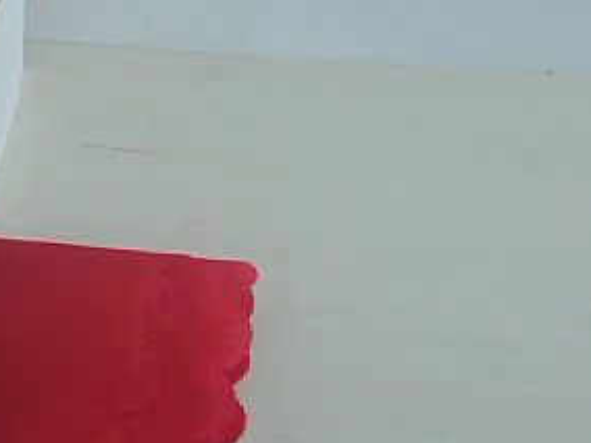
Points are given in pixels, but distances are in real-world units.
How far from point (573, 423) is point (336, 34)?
35.0 centimetres

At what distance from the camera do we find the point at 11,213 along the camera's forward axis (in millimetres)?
495

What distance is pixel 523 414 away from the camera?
41.1 centimetres

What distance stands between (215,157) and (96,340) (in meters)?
0.184

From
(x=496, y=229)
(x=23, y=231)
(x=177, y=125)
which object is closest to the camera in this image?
(x=23, y=231)

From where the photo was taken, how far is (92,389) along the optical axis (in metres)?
0.382

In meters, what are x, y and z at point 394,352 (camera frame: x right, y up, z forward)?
(0.042, -0.056, 0.435)

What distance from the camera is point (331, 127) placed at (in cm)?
61.0

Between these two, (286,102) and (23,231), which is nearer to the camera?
(23,231)

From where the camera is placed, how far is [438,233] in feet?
1.702

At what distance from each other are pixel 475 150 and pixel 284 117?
11.4 cm

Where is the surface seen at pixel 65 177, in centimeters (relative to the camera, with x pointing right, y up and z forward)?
(-12.0, 2.3, 52.9)

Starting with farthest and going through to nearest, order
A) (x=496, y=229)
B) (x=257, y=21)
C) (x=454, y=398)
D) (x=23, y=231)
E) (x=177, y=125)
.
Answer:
(x=257, y=21), (x=177, y=125), (x=496, y=229), (x=23, y=231), (x=454, y=398)

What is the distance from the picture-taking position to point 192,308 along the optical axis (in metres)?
0.427

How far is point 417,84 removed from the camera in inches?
26.49

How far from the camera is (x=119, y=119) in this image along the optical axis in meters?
0.592

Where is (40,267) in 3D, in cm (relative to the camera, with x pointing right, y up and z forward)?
(-11.0, -2.0, 43.6)

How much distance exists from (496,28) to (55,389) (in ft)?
1.387

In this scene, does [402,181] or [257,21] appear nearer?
[402,181]

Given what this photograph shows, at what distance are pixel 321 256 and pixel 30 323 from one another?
14.8cm

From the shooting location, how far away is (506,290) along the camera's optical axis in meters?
0.484

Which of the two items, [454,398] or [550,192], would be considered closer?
[454,398]

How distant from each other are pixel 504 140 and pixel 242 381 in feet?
0.904
